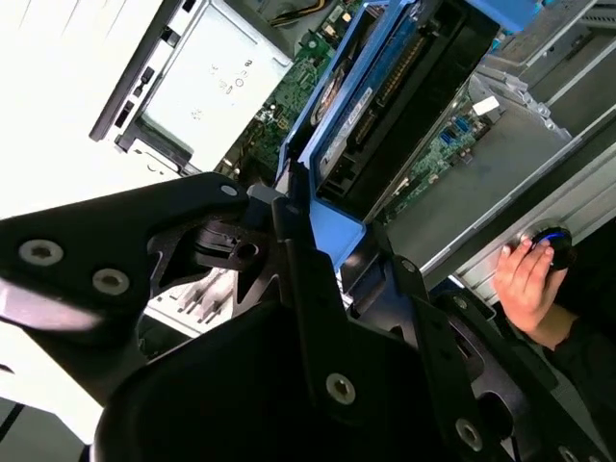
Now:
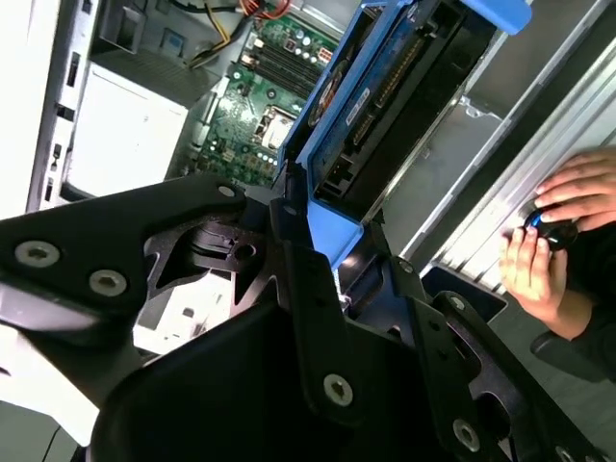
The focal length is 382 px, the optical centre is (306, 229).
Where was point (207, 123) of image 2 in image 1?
hidden
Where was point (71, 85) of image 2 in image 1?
[187, 9]
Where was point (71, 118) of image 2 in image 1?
[174, 44]
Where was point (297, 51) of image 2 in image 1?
hidden
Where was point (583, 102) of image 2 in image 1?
hidden
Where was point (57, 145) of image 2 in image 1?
[149, 69]
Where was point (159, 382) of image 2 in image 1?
on the gripper
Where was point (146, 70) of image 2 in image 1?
[248, 15]
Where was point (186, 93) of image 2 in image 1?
[283, 48]
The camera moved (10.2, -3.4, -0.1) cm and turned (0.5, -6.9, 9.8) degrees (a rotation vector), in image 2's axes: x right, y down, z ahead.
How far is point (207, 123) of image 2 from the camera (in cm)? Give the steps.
Match in image 1: hidden, so can't triangulate
Estimated depth ≈ 46.6 cm
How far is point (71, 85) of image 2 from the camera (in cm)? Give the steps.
Match in image 1: (187, 9)
Lens distortion: small
With the camera's turn undone = (187, 9) rotated by (-0.5, 6.9, -9.8) degrees = (203, 40)
Parallax in x = 203 − 71 = 132 px
Pixels from centre = 203 − 306 = -103 px
Depth = (focal length × move right − pixels from centre × move ahead) ÷ parallax = (382 × 10.2 − (-103) × (-0.1)) ÷ 132 = (3896.4 − 10.3) ÷ 132 = 3886.1 ÷ 132 = 29.4 cm
